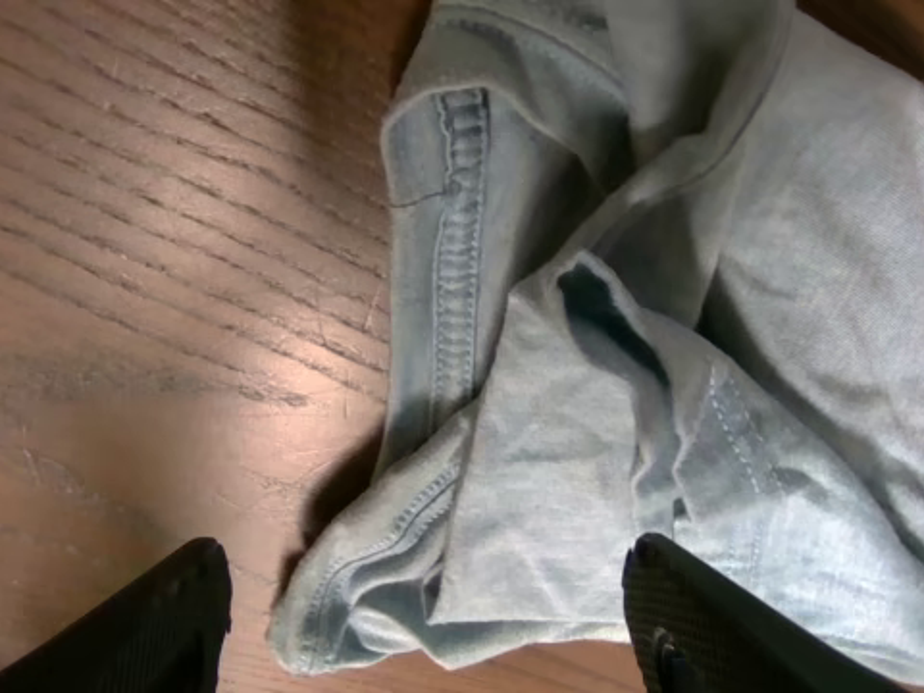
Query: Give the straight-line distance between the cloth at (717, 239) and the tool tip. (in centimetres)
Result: 9
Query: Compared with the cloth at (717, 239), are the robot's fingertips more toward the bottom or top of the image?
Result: bottom
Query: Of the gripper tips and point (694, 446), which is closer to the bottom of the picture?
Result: the gripper tips
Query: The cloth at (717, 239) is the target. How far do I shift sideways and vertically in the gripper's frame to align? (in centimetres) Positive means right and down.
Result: [6, -4]
